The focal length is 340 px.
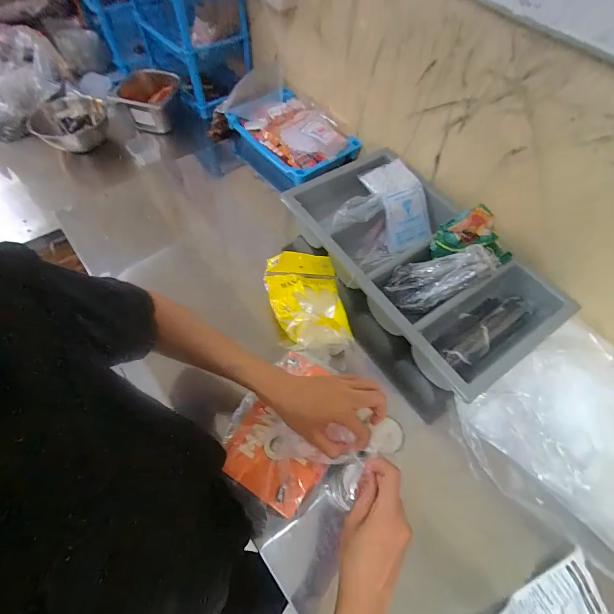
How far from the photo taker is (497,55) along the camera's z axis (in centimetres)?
50.8

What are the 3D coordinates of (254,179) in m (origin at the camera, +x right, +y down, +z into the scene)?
(-0.149, -0.359, 0.945)

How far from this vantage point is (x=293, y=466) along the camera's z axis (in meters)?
0.399

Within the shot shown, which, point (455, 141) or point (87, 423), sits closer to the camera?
point (87, 423)

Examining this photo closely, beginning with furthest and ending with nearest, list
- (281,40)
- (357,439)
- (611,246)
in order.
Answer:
1. (281,40)
2. (611,246)
3. (357,439)

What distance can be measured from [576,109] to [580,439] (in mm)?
505

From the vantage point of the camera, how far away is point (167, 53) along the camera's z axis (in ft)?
3.063

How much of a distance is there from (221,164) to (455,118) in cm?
64.5

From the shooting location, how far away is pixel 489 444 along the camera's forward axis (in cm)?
53.7

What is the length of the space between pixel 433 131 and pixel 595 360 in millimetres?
502

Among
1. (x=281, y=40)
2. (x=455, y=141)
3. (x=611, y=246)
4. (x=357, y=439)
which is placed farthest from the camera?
(x=281, y=40)

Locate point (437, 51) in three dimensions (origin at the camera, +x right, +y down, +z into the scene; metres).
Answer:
(0.224, -0.437, 0.574)

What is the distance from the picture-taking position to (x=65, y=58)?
3.374 feet

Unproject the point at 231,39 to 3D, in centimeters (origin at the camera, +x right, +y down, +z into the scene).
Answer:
(-18.5, -65.8, 82.5)

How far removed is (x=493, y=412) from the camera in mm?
546

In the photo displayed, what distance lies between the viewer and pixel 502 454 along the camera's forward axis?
52.9 cm

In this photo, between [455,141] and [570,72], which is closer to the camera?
[570,72]

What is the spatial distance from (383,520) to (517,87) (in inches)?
24.35

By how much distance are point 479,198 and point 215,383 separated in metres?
0.669

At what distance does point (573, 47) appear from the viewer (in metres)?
0.430

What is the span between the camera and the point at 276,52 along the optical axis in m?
0.894

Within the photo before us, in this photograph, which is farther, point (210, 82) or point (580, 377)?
point (210, 82)

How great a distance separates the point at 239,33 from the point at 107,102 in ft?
1.326
